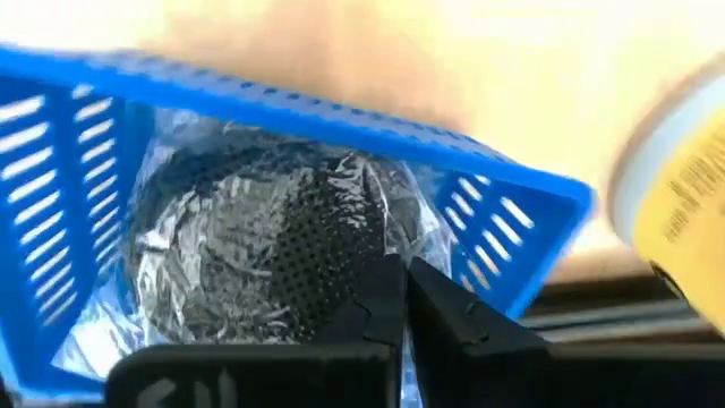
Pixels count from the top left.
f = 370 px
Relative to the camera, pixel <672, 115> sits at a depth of 16.3 centimetres.
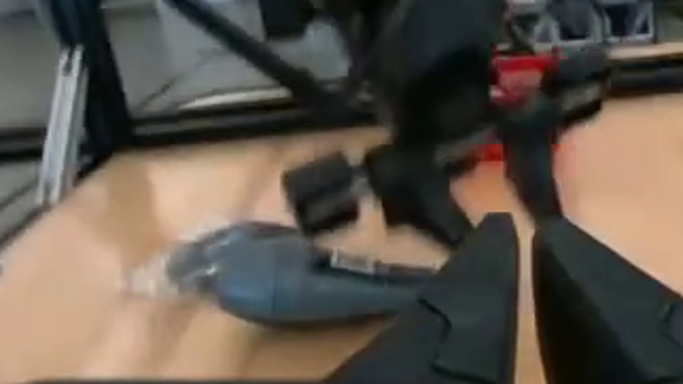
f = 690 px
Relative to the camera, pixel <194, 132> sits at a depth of 72.3 centimetres.
